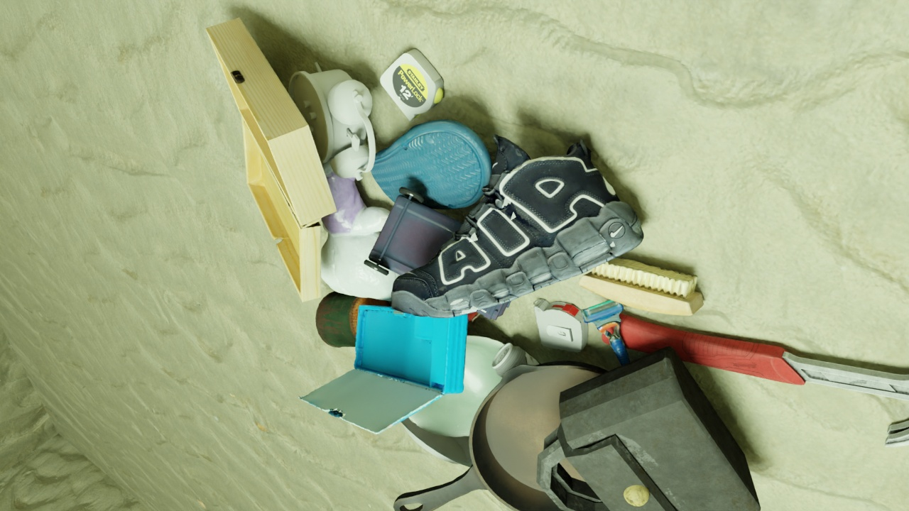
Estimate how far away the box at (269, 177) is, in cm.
78.8
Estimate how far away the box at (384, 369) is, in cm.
78.3
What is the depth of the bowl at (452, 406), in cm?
87.9
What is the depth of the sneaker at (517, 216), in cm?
62.6
